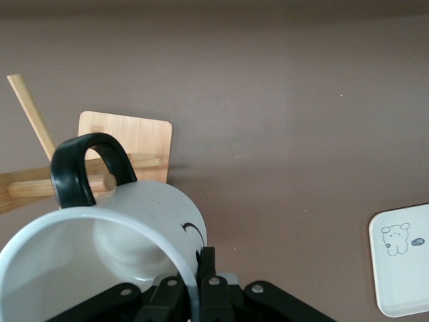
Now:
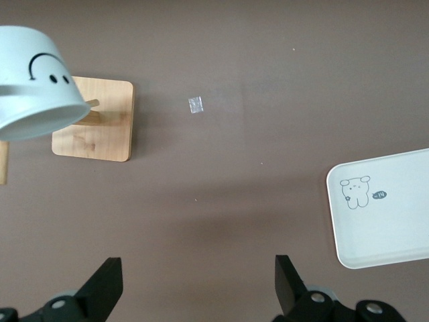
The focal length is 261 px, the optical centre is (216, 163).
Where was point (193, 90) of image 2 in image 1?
[236, 133]
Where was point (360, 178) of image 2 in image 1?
[401, 225]
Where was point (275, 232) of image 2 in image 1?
[316, 281]
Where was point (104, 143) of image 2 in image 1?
hidden
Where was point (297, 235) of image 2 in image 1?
[338, 283]
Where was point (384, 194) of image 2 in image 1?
[422, 241]
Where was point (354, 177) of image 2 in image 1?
[395, 224]
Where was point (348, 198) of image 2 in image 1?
[388, 246]
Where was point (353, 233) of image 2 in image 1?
[392, 280]
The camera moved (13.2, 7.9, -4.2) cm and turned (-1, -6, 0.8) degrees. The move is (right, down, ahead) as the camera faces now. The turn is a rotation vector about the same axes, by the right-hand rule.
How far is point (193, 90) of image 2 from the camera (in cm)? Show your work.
In image 1: (236, 133)
Lens distortion: small
Corrected for the turn = (236, 133) rotated by (1, 6, -0.8) degrees = (263, 127)
Parallax in x = 263 - 193 = 70 px
Pixels from centre = 263 - 216 = 47 px
Depth = (focal length · move right - pixels from centre · move ahead) / parallax = (261 · 13.2 - 47 · (-4.2)) / 70 = (3445.2 - (-197.4)) / 70 = 3642.6 / 70 = 52.0 cm
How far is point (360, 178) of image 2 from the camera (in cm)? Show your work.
In image 1: (401, 225)
Lens distortion: small
Corrected for the turn = (401, 225) rotated by (1, 6, -0.8) degrees = (446, 222)
Parallax in x = 446 - 360 = 86 px
Pixels from centre = 446 - 216 = 230 px
Depth = (focal length · move right - pixels from centre · move ahead) / parallax = (261 · 13.2 - 230 · (-4.2)) / 86 = (3445.2 - (-966)) / 86 = 4411.2 / 86 = 51.3 cm
